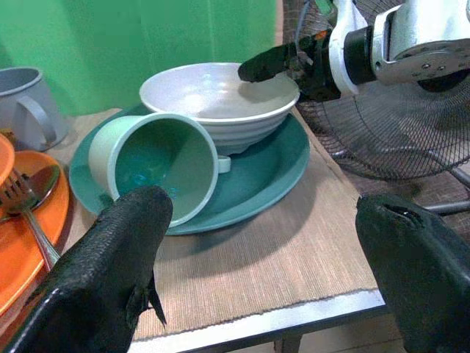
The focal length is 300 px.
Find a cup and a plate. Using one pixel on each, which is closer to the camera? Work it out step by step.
Cup: at (164, 150), depth ≈ 26.9 cm
Plate: at (268, 169), depth ≈ 30.4 cm
Depths: 26.9 < 30.4
Closer: cup
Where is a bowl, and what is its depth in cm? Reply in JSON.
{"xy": [239, 112], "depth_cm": 35.6}
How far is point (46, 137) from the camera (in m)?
0.328
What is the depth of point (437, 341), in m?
0.065
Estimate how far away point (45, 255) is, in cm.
23.2
